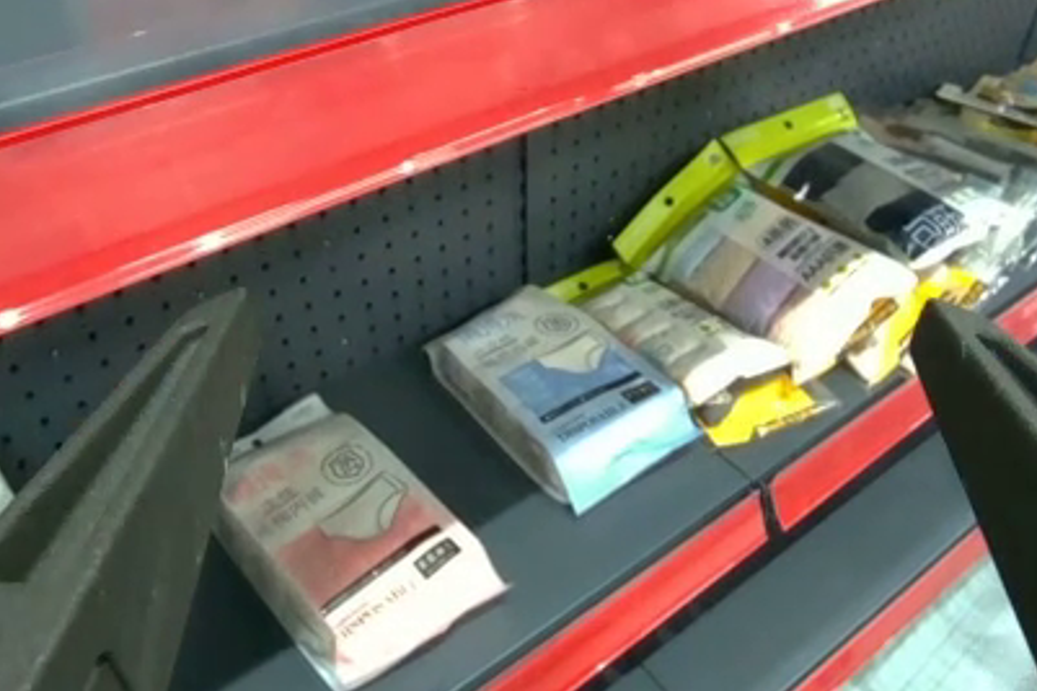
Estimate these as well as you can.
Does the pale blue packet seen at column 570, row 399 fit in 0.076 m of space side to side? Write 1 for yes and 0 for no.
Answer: 0
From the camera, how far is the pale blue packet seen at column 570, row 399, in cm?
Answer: 65.3
